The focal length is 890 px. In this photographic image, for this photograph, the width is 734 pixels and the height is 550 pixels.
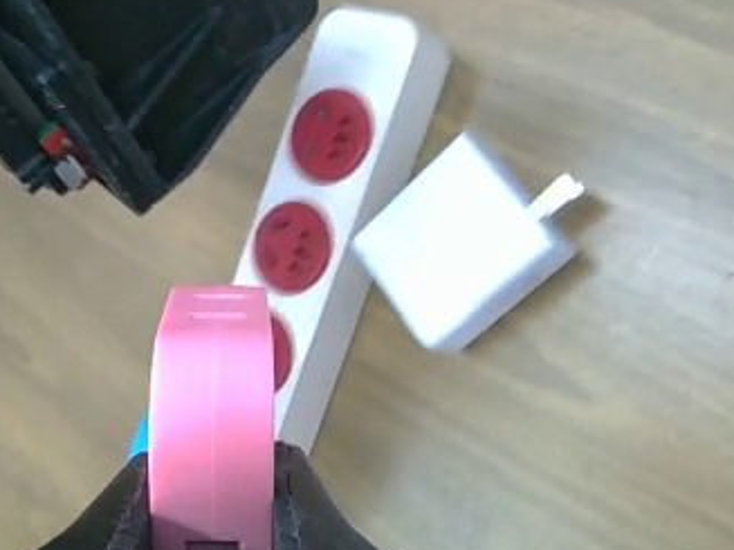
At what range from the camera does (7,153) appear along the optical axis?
22.9cm

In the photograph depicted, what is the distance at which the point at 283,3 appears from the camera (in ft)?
0.85

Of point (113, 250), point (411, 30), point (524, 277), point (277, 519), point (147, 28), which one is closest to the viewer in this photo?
point (277, 519)

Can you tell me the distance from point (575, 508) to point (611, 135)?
12.8 centimetres

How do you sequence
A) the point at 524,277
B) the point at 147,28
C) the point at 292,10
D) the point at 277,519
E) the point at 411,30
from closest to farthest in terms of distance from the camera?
the point at 277,519 → the point at 147,28 → the point at 292,10 → the point at 524,277 → the point at 411,30

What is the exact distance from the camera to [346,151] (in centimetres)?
33.9

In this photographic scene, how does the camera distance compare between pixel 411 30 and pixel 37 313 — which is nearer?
pixel 411 30

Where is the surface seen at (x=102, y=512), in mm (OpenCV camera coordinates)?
(-33, 30, 107)

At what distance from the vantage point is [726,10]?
30.9cm

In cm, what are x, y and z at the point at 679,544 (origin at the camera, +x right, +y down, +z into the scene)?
(10.0, 8.7, 29.2)

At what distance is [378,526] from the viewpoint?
34.6cm

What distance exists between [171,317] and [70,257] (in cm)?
35.0

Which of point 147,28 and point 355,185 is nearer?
point 147,28

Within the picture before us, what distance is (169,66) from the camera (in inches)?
9.39

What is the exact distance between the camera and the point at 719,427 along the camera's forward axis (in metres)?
0.29

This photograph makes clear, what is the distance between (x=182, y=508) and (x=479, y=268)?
0.21 metres

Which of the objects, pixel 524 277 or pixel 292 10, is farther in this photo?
pixel 524 277

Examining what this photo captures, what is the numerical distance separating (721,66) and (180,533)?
259mm

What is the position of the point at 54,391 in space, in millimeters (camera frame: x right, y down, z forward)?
(-164, 61, 448)

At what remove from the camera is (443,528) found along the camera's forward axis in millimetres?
333

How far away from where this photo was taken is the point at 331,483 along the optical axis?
0.36m

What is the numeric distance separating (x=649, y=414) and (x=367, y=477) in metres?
0.11

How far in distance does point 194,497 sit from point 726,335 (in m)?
0.23
